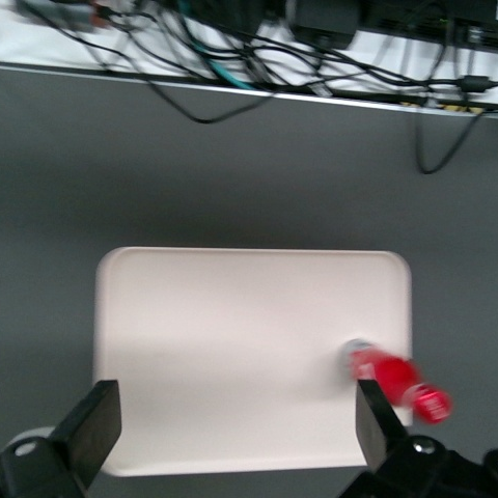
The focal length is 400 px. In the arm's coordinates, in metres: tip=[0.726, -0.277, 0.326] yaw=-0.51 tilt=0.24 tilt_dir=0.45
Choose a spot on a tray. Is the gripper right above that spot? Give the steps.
Tray: pixel (233, 332)
Where the gripper would land: (215, 312)
Gap right in the image ≈ 0.022 m
Gap up in the image ≈ -0.025 m
Image right, in the arm's axes = (cos(yaw), sin(yaw)) = (cos(-0.51), sin(-0.51)) = (0.873, -0.488)
Image up, in the arm's axes = (-sin(yaw), cos(yaw)) = (0.488, 0.873)
Move = gap right × image right + gap up × image up = 0.022 × (0.873, -0.488) + (-0.025) × (0.488, 0.873) = (0.007, -0.033) m
New position = tip + move = (0.726, -0.277) + (0.007, -0.033) = (0.733, -0.310) m
Length of the move = √(0.007² + (-0.033)²) = 0.034 m
Lined up (within 0.02 m)? 0.034 ≥ 0.02, so no
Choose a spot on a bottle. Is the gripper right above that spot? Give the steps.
Bottle: pixel (394, 380)
Where the gripper would land: (215, 312)
Gap right in the image ≈ 0.171 m
Gap up in the image ≈ -0.061 m
Image right, in the arm's axes = (cos(yaw), sin(yaw)) = (cos(-0.51), sin(-0.51)) = (0.873, -0.488)
Image up, in the arm's axes = (-sin(yaw), cos(yaw)) = (0.488, 0.873)
Move = gap right × image right + gap up × image up = 0.171 × (0.873, -0.488) + (-0.061) × (0.488, 0.873) = (0.120, -0.137) m
New position = tip + move = (0.726, -0.277) + (0.120, -0.137) = (0.846, -0.414) m
Length of the move = √(0.120² + (-0.137)²) = 0.182 m
Lined up (within 0.02 m)? 0.182 ≥ 0.02, so no
